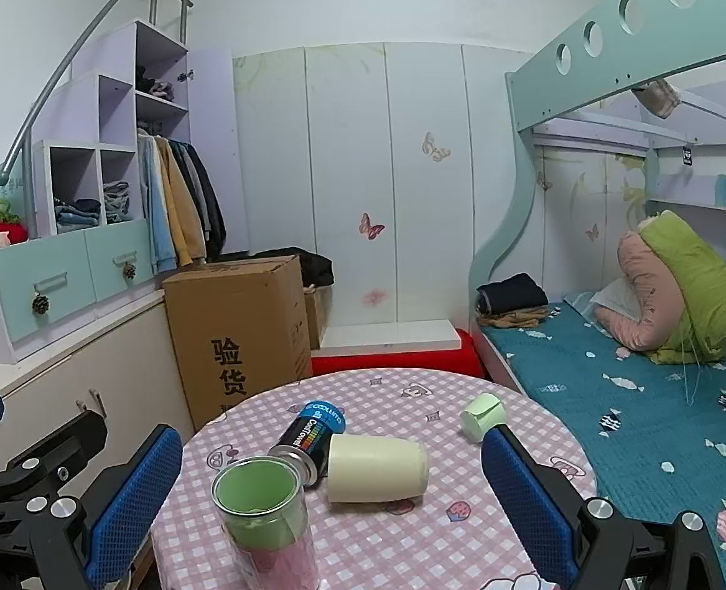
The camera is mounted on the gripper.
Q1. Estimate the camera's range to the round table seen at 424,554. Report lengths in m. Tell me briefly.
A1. Approximately 0.31 meters.

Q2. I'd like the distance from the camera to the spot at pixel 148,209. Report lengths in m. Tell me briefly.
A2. The camera is 1.30 meters from the spot at pixel 148,209.

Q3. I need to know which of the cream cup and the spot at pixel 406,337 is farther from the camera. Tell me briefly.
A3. The spot at pixel 406,337 is farther.

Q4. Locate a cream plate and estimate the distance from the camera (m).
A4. I can't tell, because I don't see any cream plate.

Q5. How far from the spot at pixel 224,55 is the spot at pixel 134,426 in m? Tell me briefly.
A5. Roughly 1.75 meters in a straight line.

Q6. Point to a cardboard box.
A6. 237,330

